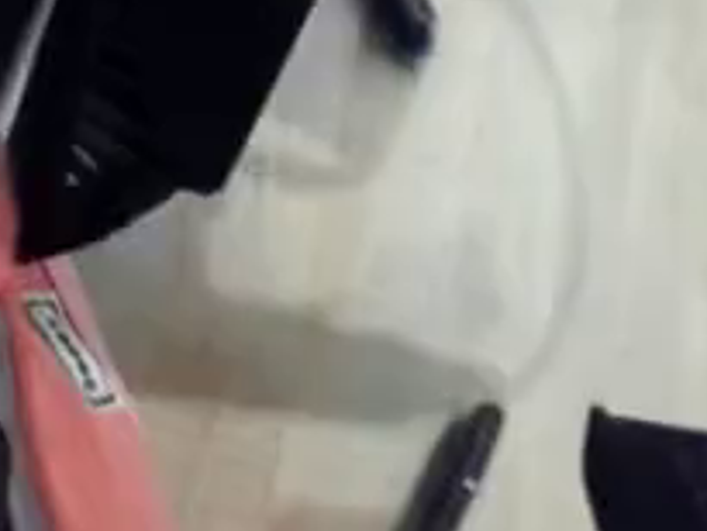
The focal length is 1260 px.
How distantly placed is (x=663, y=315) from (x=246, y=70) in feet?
0.734

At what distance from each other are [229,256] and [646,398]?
0.151 metres

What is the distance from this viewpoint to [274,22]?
0.261 m

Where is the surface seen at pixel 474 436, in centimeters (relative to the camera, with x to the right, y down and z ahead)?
(3.7, 5.4, 39.4)

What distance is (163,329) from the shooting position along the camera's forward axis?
14.75 inches

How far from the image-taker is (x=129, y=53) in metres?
0.259

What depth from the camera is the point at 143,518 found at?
0.309m

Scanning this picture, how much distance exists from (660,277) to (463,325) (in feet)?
0.259

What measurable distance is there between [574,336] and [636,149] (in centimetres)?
7.4

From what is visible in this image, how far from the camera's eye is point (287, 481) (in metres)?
0.377

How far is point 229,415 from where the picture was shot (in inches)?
14.78

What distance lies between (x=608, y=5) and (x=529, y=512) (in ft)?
0.606

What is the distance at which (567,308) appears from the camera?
16.83 inches

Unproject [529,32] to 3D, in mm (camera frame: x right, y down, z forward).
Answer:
(60, -80, 448)

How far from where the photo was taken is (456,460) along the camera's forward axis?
0.391m

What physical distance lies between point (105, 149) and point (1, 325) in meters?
0.044

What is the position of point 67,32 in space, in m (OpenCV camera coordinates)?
(-0.058, -0.047, 0.257)

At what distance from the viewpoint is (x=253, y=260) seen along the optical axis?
390 mm
